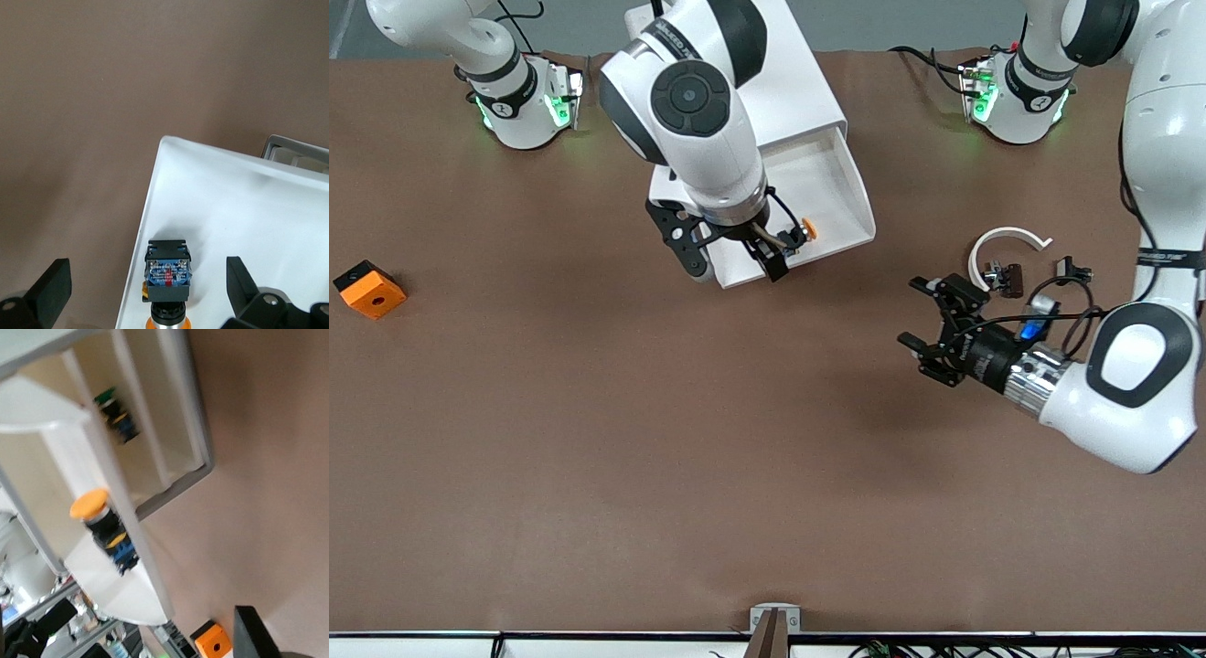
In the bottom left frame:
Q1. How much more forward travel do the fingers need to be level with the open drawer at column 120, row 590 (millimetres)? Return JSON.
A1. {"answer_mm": 349}

